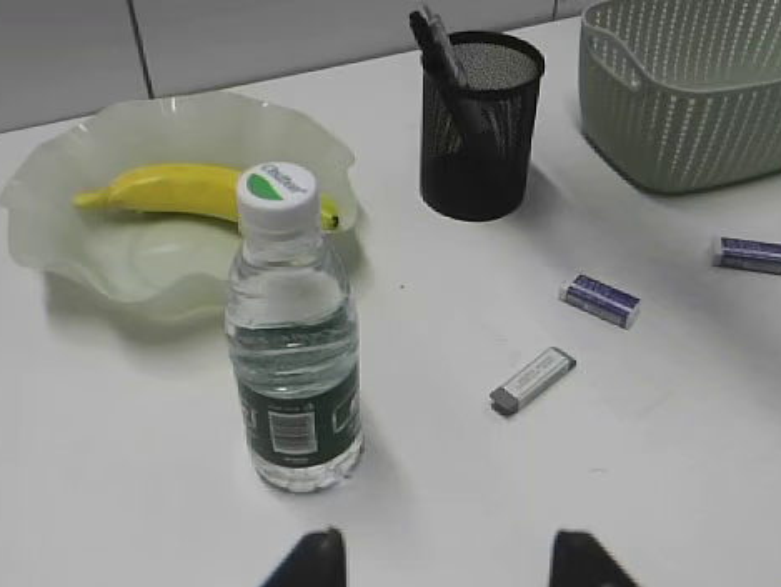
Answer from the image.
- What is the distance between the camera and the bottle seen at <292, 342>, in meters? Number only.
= 0.338
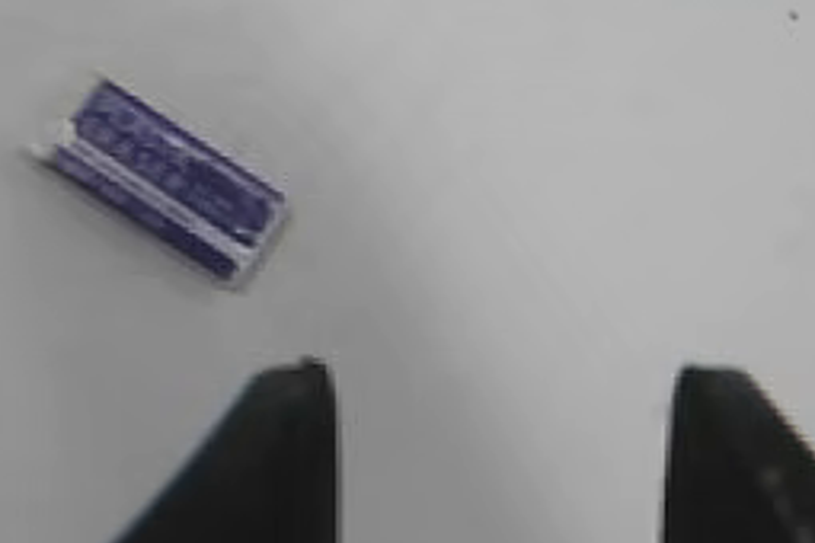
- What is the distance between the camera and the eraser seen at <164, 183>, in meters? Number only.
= 0.295
